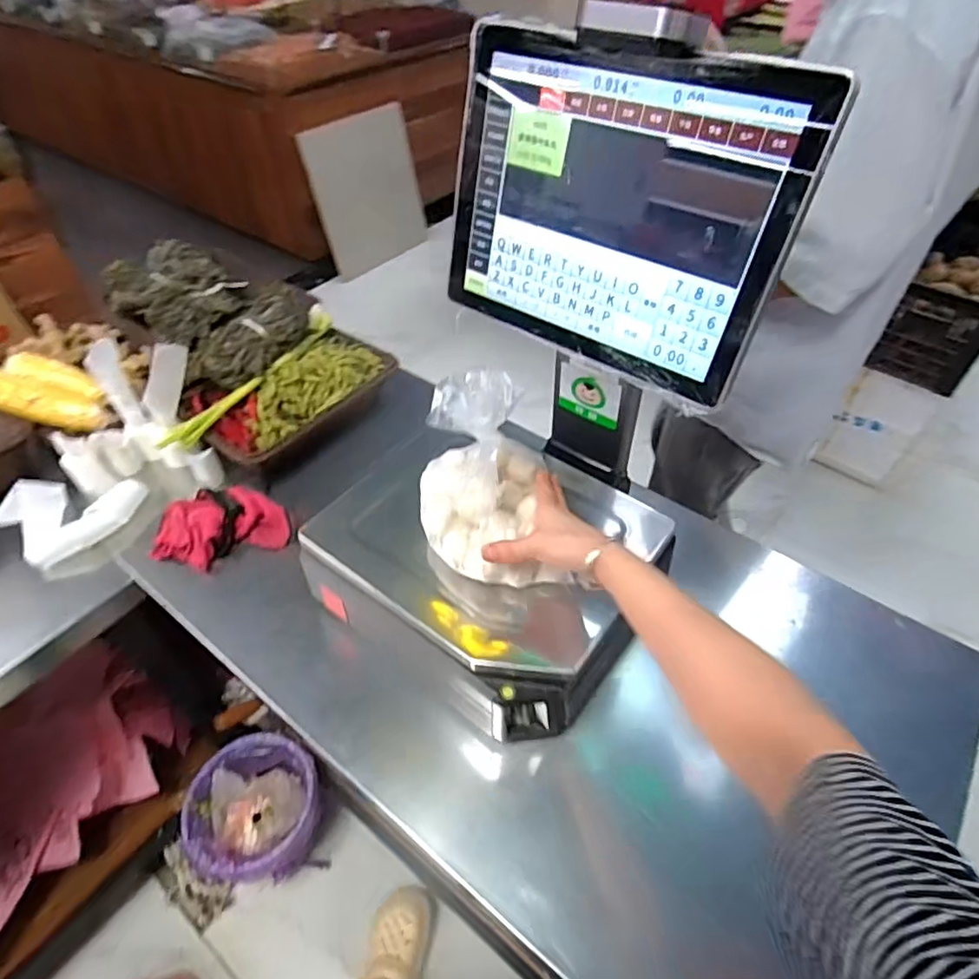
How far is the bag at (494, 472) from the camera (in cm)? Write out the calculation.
Opposite edges: (454, 375), (520, 588)
Actual size: about 23.2 cm
Size in the image = sqrt((520 - 454)^2 + (588 - 375)^2) = 223 px
Focal length: about 580 px
Distance from the camera = focal length * actual size / size in the image = 580 * 23.2 / 223 = 60.3 cm
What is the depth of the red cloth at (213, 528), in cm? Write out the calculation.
Opposite edges: (150, 555), (288, 513)
Actual size: about 21.5 cm
Size in the image = sqrt((288 - 150)^2 + (555 - 513)^2) = 144 px
Distance from the camera = focal length * actual size / size in the image = 580 * 21.5 / 144 = 86.6 cm
